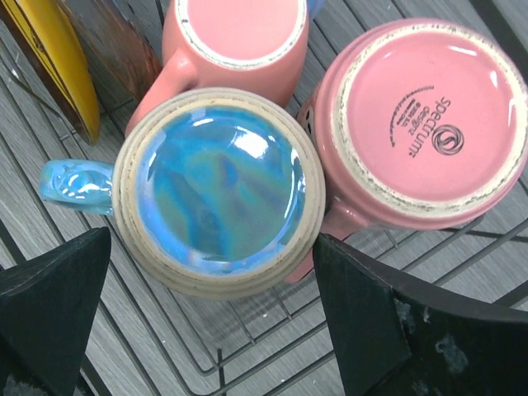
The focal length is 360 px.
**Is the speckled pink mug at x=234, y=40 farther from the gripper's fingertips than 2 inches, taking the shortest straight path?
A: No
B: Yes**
B: Yes

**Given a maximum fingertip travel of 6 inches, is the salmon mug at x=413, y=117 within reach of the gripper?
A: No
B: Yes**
B: Yes

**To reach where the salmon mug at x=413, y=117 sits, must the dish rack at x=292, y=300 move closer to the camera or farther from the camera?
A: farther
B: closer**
B: closer

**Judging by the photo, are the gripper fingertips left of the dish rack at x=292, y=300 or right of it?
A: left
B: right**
A: left

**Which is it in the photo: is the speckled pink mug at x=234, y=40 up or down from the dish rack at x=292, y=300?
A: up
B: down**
A: up

